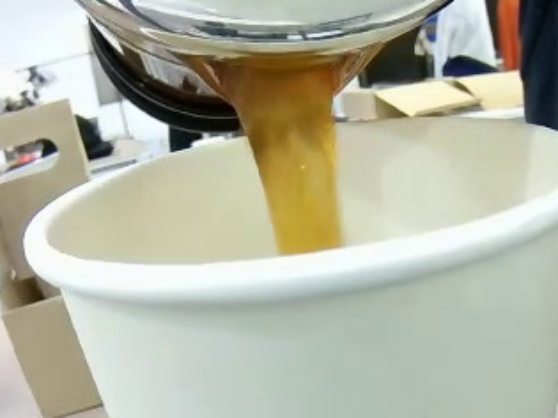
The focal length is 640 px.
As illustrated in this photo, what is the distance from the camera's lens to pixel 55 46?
570.1 centimetres

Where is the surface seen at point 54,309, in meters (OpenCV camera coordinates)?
(-0.159, 0.067, 0.431)

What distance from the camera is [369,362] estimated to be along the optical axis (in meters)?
0.064

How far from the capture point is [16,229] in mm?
487

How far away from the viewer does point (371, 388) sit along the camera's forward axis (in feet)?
0.213

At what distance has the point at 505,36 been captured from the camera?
3.935 meters

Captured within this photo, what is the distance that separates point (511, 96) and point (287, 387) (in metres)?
1.766

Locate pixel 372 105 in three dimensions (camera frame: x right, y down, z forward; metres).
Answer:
(0.256, -0.290, 1.764)

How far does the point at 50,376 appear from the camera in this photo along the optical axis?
1.453 feet

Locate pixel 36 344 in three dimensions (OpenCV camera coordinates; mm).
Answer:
(-176, 93, 435)

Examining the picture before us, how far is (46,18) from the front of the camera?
565.2 cm

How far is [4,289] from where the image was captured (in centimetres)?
46.4

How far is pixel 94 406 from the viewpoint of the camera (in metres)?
0.454
